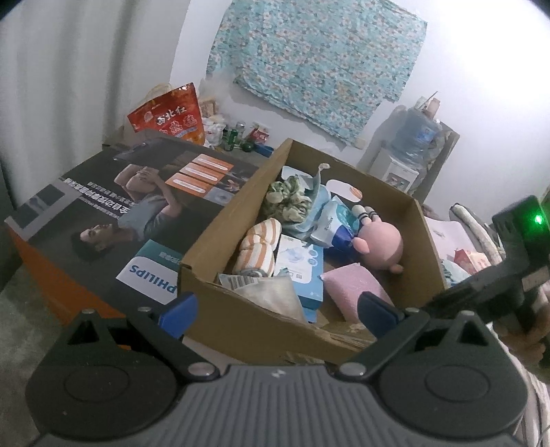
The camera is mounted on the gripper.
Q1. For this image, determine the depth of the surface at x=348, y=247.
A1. About 37 cm from the camera.

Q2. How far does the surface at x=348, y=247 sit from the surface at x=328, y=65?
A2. Roughly 161 cm in a straight line.

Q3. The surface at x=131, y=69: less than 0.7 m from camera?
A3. No.

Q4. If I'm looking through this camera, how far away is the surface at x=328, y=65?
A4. 144 cm or so.

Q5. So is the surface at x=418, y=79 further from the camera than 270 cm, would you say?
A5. No.

